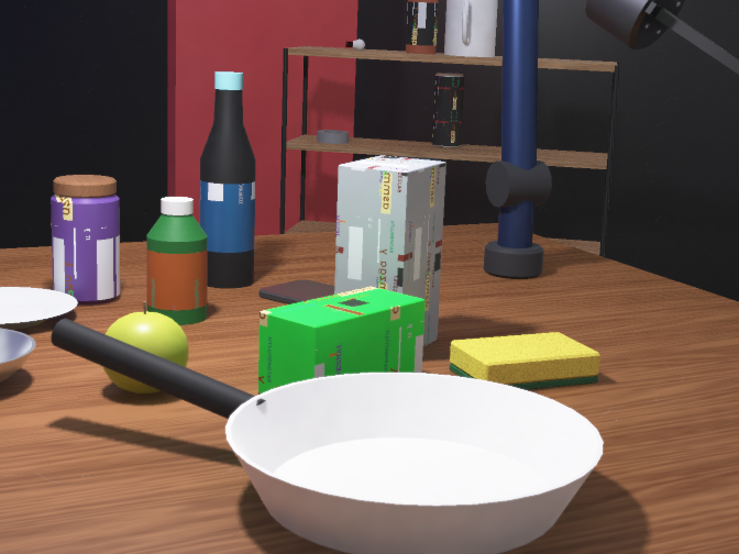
sensor-to-sponge located at [526, 361] distance - 988 mm.
greater camera distance (the spot at pixel [707, 471], the spot at pixel [338, 547]) - The spot at pixel [707, 471].
depth of the bottle located at [177, 264] - 1141 mm.
the spot at pixel [128, 259] z distance from camera - 1431 mm.
the pan located at [386, 452] distance from viewpoint - 834 mm.
the spot at pixel [324, 279] distance to camera - 1367 mm.
sensor-to-spot at pixel [108, 291] distance - 1220 mm.
Euclidean distance the sponge located at [526, 361] to the spot at pixel [128, 259] - 615 mm.
